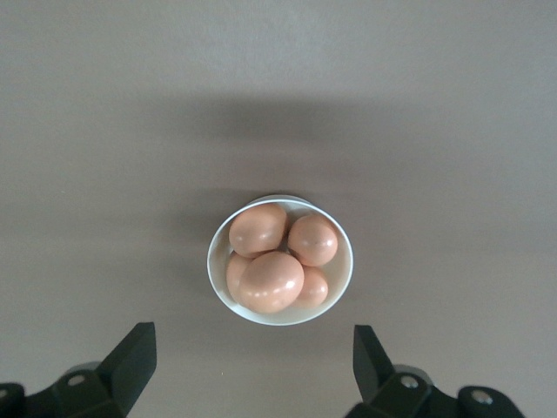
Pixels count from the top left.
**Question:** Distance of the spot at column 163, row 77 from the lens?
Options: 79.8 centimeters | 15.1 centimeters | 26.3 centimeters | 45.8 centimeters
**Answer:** 26.3 centimeters

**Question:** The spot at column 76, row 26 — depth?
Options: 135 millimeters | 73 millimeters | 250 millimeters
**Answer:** 250 millimeters

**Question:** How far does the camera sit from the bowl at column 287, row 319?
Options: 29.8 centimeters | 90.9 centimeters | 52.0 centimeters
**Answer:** 29.8 centimeters

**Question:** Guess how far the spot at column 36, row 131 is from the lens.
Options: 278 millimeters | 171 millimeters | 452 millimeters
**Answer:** 278 millimeters

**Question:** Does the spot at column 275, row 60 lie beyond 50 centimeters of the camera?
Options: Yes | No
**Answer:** No

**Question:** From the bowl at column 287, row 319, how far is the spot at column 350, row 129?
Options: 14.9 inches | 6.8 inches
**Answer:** 6.8 inches

